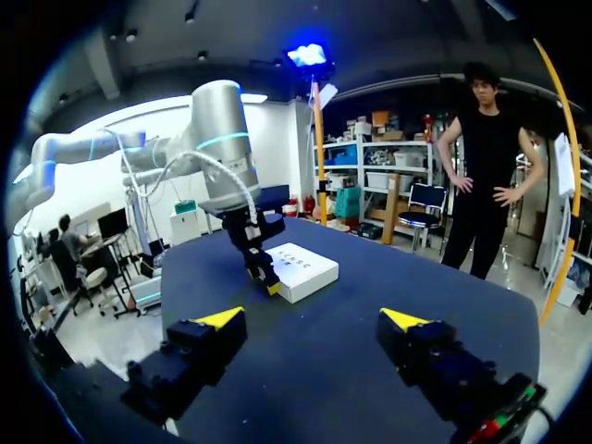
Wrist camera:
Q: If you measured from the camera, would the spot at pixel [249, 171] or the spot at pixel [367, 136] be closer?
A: The spot at pixel [249, 171]
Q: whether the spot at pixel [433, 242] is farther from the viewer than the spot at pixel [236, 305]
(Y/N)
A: Y
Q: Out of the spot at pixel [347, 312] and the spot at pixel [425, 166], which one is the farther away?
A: The spot at pixel [425, 166]
